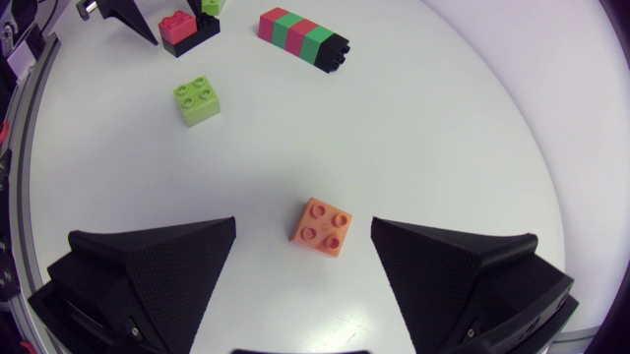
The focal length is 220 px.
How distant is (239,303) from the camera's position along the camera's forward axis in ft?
0.414

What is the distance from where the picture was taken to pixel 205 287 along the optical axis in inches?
2.94

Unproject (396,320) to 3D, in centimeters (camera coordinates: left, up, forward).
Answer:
(-7.3, -12.6, 14.0)

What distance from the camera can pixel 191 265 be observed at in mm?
66

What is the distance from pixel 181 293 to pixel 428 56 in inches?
15.95

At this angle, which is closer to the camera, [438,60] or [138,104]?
[138,104]

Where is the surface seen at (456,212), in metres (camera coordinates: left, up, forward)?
(-0.154, -0.049, 0.190)

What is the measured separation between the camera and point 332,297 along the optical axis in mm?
140

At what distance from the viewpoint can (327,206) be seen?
146 mm

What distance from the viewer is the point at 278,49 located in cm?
22.2

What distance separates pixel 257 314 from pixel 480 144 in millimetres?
329

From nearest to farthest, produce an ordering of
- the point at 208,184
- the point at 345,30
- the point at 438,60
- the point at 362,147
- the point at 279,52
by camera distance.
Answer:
1. the point at 208,184
2. the point at 362,147
3. the point at 279,52
4. the point at 345,30
5. the point at 438,60

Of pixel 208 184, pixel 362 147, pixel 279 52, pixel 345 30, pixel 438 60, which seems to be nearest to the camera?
pixel 208 184

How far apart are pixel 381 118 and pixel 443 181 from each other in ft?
0.305

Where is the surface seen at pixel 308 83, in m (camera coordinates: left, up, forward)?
(-0.002, 0.081, 0.210)

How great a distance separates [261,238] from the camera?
14.7cm

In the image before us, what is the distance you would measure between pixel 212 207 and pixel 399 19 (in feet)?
1.421

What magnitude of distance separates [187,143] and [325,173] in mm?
114

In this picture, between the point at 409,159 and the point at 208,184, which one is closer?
the point at 208,184

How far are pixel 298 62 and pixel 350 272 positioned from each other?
0.671 feet

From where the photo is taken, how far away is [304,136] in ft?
0.609

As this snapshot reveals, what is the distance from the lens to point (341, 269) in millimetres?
150

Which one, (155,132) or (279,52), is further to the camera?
(279,52)
